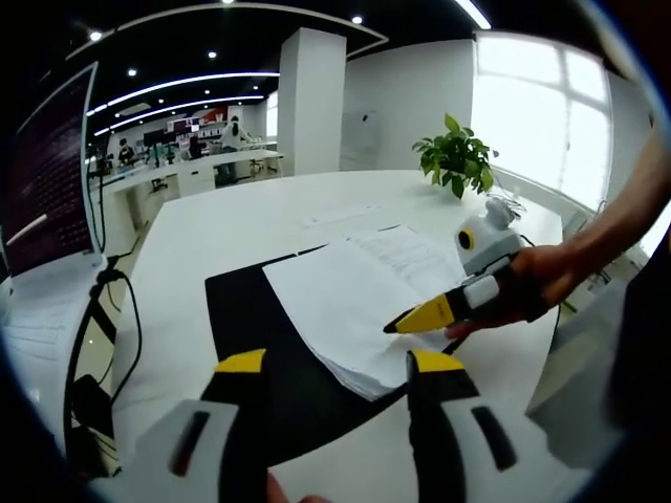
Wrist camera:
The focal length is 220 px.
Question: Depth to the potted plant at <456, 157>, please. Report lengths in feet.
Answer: Around 2.6 ft.

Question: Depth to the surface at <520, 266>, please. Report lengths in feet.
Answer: Around 0.6 ft.

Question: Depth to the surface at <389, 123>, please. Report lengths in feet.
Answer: Around 9.0 ft.

